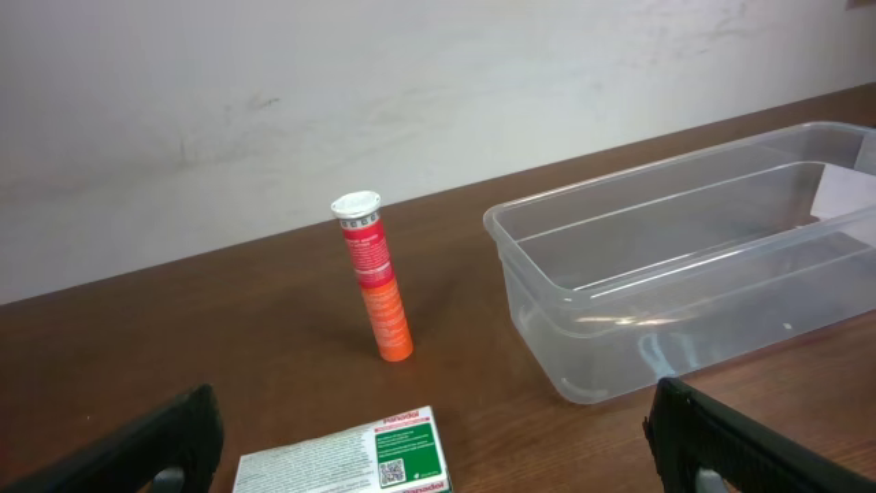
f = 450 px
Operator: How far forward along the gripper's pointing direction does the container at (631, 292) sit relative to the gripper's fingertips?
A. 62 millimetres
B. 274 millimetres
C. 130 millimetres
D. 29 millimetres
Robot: C.
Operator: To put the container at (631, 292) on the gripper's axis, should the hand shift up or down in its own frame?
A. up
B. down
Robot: B.
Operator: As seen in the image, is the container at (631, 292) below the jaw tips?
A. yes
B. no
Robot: B.
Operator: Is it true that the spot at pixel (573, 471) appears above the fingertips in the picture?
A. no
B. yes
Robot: A.
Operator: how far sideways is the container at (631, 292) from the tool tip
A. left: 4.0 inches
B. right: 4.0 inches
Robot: B.
